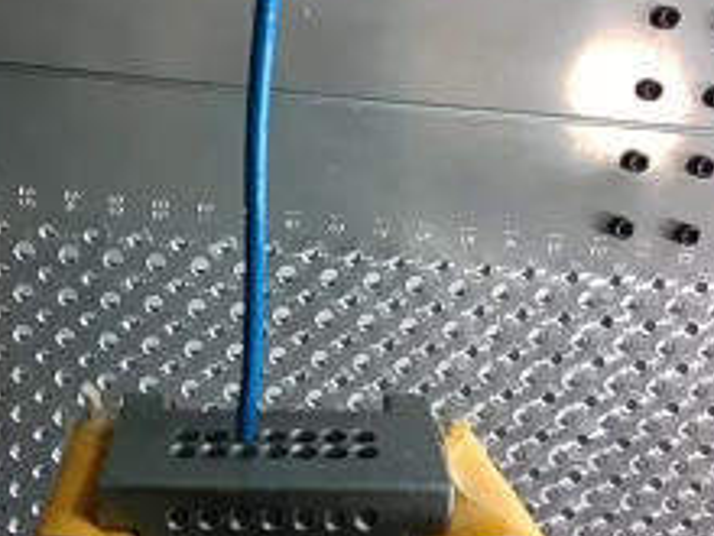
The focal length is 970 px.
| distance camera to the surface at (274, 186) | 44 cm |
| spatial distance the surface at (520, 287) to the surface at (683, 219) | 8 cm |
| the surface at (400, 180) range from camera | 44 cm |
